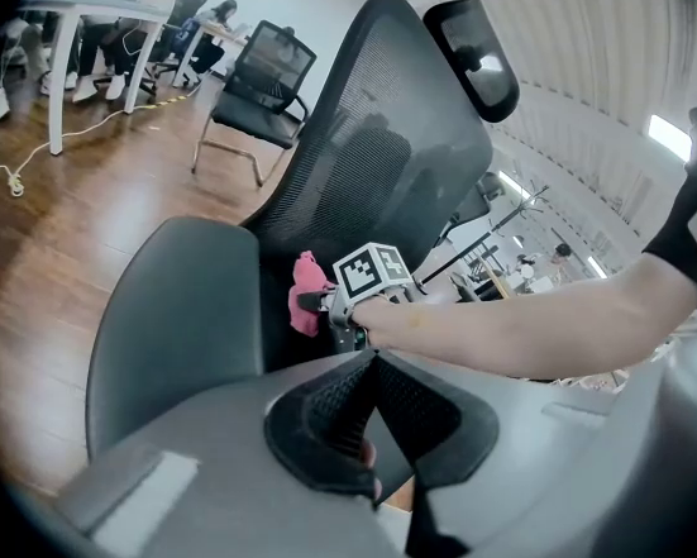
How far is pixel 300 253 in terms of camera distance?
14.32 inches

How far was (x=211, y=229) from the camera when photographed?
4.60 inches

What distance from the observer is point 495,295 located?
1.41 meters

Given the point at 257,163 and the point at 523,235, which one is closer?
the point at 257,163

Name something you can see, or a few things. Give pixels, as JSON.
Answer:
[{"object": "mesh backrest", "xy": [381, 156]}, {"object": "headrest", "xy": [478, 56]}]

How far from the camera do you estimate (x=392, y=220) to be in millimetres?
387

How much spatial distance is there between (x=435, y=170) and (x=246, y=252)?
1.321 feet

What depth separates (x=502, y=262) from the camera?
424.3 centimetres

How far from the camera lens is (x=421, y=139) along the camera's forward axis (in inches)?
11.54

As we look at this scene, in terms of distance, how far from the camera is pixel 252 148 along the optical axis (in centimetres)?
136.5

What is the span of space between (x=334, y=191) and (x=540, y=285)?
1.80m

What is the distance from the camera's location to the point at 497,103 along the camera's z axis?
0.28 m

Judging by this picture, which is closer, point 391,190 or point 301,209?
point 301,209

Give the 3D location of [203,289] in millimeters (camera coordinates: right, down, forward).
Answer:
(-78, 7, 92)

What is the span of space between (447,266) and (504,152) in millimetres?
3348

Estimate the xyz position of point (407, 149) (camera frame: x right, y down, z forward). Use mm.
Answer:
(105, -237, 296)

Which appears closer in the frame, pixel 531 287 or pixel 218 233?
pixel 218 233

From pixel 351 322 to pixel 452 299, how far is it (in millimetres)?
2616
